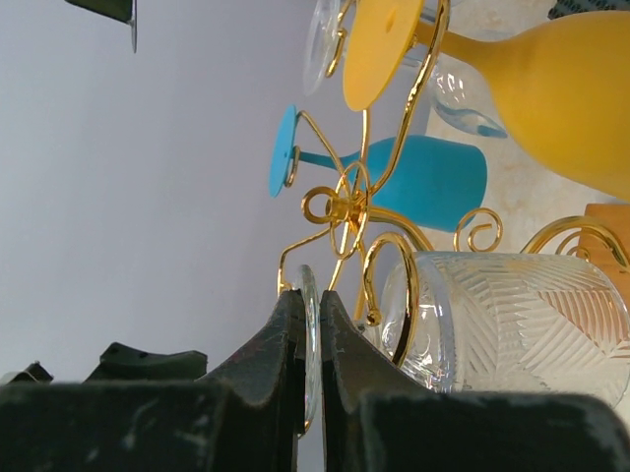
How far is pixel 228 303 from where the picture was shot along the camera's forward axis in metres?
0.791

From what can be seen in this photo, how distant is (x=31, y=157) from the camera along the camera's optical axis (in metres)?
0.675

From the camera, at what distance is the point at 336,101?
0.801 metres

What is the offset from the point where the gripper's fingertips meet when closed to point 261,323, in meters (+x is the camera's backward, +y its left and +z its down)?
(-0.664, 0.101, 0.145)

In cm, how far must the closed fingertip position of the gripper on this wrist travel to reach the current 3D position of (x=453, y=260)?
5.6

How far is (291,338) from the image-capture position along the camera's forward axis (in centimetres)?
9.8

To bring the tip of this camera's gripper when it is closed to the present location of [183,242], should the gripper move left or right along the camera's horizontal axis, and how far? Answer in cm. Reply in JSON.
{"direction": "left", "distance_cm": 23.1}

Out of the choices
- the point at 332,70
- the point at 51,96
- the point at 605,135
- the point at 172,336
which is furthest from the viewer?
the point at 172,336

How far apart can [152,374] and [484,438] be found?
38.2cm

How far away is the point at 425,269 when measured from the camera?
15.8 centimetres

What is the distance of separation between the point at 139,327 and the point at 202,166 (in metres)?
0.304

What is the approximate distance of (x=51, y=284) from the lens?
2.311 ft

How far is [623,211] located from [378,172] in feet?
0.810

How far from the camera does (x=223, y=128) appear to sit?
2.461ft

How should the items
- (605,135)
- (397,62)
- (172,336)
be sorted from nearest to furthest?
(397,62) → (605,135) → (172,336)

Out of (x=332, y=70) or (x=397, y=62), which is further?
(x=332, y=70)

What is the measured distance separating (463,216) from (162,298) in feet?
1.883

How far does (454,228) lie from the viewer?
374 mm

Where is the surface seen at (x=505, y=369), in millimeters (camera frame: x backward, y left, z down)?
(-138, -63, 44)

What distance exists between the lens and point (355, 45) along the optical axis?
19.9cm

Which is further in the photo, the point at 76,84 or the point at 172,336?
the point at 172,336

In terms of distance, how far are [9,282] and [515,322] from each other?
0.783 meters

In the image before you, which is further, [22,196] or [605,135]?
[22,196]

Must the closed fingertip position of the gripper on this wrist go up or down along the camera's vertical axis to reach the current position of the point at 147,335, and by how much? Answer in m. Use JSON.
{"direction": "down", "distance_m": 0.156}

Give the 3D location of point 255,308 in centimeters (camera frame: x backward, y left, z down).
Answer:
(-80.6, 11.2, 13.7)

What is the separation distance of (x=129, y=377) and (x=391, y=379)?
1.193 ft

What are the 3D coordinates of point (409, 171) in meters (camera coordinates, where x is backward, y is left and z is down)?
(-0.345, -0.077, -0.052)
